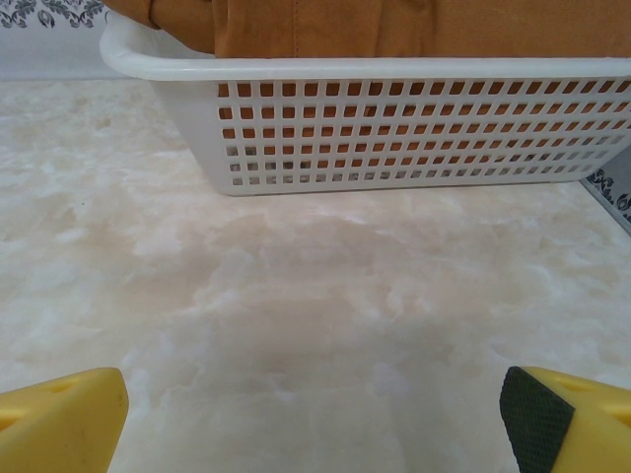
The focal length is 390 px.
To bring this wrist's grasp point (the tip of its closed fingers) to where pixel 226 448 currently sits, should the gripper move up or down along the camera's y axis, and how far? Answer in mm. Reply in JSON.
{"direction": "down", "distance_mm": 50}

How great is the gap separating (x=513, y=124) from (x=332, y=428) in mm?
194

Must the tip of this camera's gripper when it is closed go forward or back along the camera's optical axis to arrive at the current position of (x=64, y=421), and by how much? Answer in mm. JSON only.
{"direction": "back", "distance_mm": 21}

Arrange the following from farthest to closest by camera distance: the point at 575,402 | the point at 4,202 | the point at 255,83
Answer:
the point at 4,202 → the point at 255,83 → the point at 575,402

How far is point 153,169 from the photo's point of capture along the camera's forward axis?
0.28 m

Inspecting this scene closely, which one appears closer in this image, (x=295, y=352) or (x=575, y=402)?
(x=575, y=402)

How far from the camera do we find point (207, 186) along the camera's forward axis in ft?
0.89

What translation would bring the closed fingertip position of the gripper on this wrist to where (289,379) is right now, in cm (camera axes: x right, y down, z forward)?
(-1.3, 2.9, 8.6)

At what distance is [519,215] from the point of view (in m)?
0.27

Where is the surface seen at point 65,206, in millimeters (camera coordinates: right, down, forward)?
(-163, -22, 251)

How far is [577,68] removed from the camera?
18.4cm

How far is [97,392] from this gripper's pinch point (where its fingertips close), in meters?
0.05

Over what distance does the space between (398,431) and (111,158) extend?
0.27 meters

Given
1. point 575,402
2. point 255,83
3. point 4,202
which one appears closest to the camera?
point 575,402

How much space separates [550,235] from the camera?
0.26 metres

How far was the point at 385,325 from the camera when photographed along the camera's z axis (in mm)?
202

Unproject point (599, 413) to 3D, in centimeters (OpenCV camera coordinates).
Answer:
(5.0, 3.0, 6.8)

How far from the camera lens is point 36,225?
238 millimetres

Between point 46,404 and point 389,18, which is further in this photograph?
point 389,18

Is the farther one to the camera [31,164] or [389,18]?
[31,164]

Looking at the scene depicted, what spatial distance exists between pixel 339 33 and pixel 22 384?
22.4cm

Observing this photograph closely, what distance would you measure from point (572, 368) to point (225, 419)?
6.61 inches

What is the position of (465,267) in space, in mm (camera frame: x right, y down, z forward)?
(90, 16, 232)

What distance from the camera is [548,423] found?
0.254 feet

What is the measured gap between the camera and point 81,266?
0.22 metres

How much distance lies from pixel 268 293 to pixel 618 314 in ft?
0.64

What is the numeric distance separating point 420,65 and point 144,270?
17.8 centimetres
